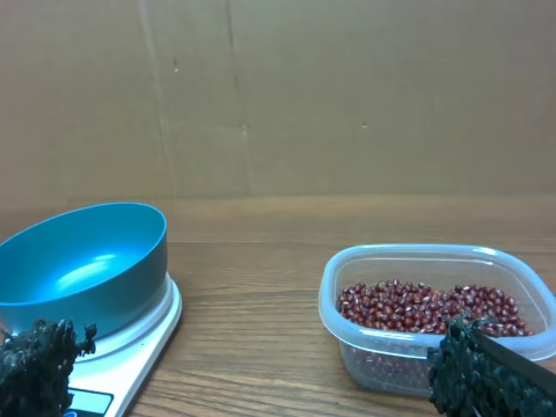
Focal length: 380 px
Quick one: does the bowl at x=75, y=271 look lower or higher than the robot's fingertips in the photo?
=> higher
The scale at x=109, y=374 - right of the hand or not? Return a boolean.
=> false
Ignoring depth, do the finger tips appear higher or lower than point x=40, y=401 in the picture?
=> higher
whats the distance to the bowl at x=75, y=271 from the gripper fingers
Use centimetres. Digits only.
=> 37.2
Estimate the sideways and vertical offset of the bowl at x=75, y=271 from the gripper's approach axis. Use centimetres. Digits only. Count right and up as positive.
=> [-20.2, -16.2]
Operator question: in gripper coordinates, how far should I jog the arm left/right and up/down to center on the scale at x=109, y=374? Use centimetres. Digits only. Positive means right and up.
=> [-12.3, -17.9]
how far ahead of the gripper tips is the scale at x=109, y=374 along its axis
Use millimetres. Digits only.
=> 146
